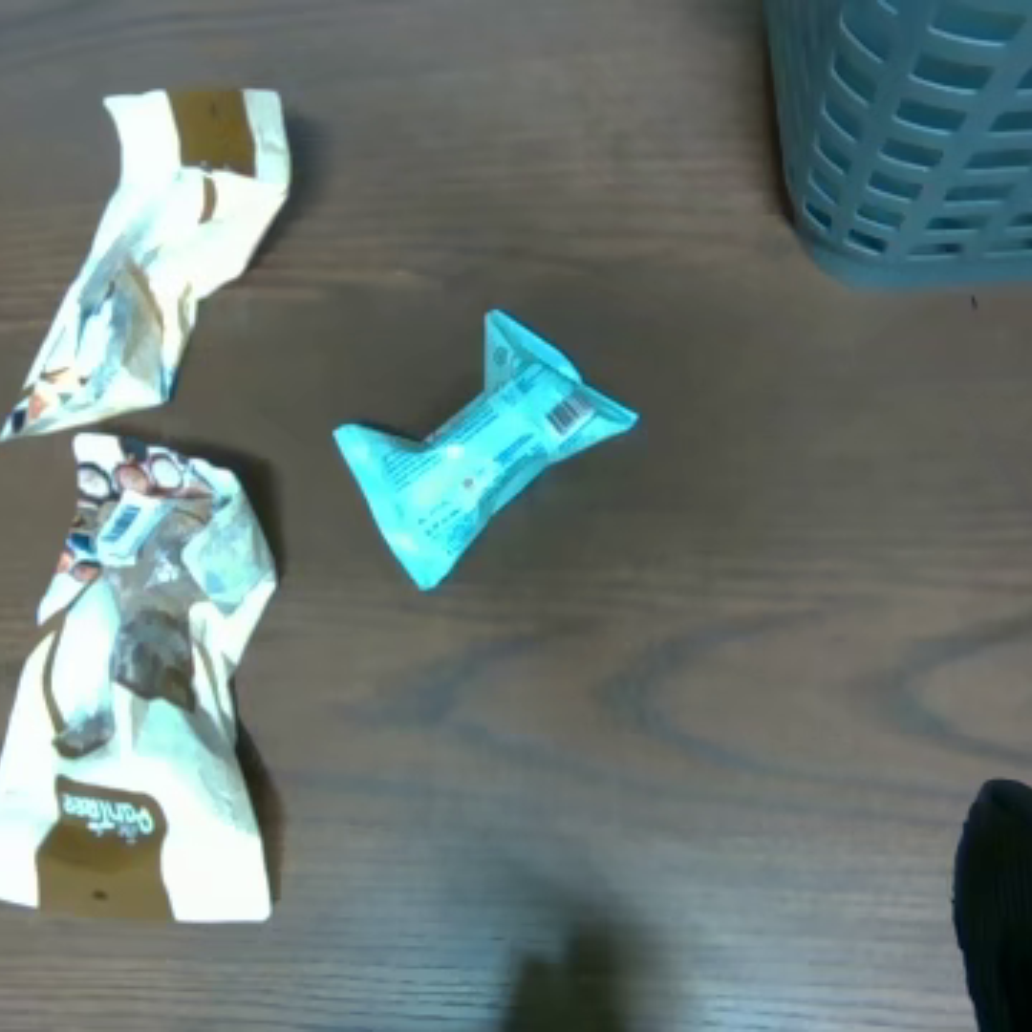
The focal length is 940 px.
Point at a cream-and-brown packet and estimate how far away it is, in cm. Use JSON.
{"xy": [118, 835], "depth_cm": 40.8}
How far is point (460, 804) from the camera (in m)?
0.412
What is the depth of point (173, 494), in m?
0.450
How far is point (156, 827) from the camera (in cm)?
39.7
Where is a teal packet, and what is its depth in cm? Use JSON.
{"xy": [437, 483], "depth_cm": 42.0}
